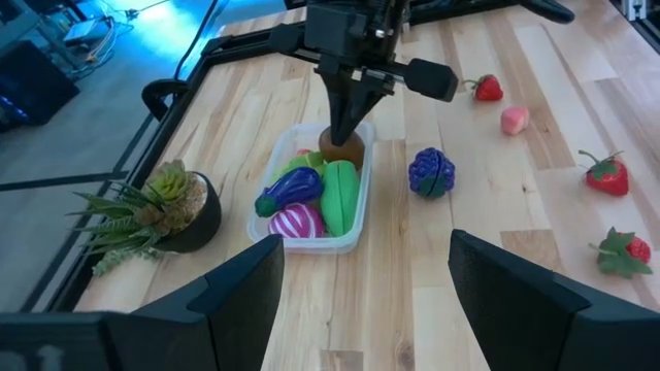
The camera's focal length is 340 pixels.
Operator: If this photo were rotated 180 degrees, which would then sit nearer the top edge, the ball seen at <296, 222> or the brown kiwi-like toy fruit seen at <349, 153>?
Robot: the ball
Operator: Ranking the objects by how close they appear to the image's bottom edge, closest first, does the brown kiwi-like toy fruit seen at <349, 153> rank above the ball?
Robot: no
